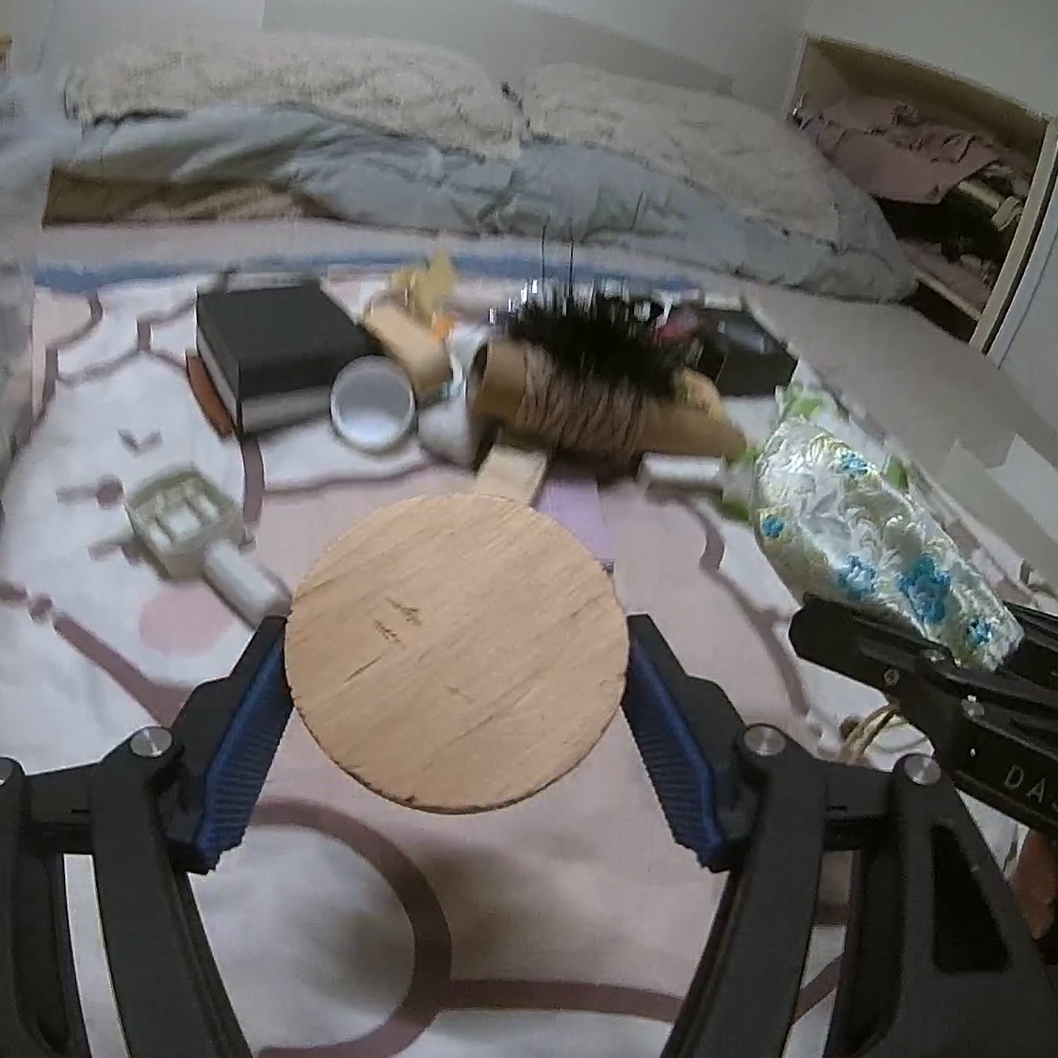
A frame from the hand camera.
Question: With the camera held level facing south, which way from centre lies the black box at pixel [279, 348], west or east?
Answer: east

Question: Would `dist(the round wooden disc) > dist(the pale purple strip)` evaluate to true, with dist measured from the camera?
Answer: no

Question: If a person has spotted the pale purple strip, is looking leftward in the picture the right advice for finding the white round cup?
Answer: yes

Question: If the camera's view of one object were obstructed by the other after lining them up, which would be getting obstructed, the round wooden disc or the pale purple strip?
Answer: the pale purple strip

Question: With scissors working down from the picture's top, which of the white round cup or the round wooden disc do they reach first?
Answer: the white round cup

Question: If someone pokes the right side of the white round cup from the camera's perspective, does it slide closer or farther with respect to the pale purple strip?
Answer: farther

